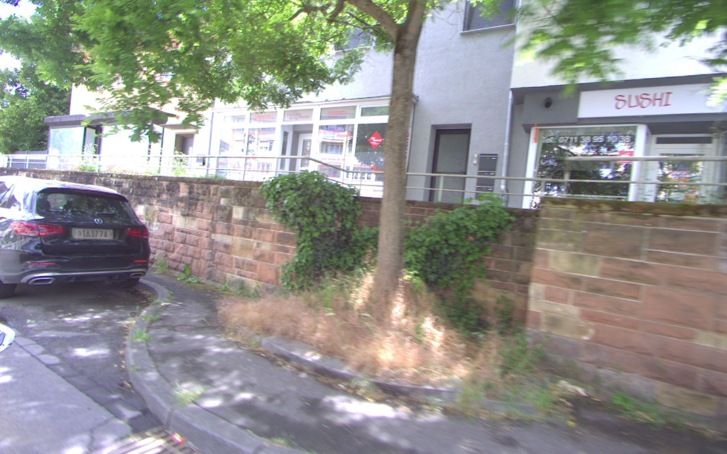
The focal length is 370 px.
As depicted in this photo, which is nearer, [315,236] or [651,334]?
[651,334]

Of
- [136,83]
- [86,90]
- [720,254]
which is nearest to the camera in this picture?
[136,83]

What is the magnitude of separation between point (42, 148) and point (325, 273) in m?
23.0

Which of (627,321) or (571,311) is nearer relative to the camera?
(627,321)

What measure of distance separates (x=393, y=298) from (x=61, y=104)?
24276 millimetres

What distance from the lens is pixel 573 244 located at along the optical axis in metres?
3.80

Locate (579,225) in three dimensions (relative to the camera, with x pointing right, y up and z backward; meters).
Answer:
(2.18, 0.11, -3.80)

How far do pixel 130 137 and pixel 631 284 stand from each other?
482 centimetres

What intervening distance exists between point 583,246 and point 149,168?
8.60 m

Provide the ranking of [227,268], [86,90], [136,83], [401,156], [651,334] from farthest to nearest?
[227,268] → [86,90] → [401,156] → [651,334] → [136,83]

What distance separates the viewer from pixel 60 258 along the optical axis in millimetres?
4934

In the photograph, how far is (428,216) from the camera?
5.99 meters

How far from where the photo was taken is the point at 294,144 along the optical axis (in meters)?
11.7

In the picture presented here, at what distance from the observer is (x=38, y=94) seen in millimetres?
19241

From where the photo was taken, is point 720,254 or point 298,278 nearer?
point 720,254

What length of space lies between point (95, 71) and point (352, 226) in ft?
14.1

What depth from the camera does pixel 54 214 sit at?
195 inches

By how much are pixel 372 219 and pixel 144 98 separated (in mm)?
3953

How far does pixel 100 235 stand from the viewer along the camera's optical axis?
5.35 meters

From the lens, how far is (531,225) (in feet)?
17.4

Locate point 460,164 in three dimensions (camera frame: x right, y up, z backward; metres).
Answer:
(2.35, 1.74, -9.22)

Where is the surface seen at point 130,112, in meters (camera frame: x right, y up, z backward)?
(-2.13, 1.09, -3.40)

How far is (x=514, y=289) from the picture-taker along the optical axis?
5.37 m
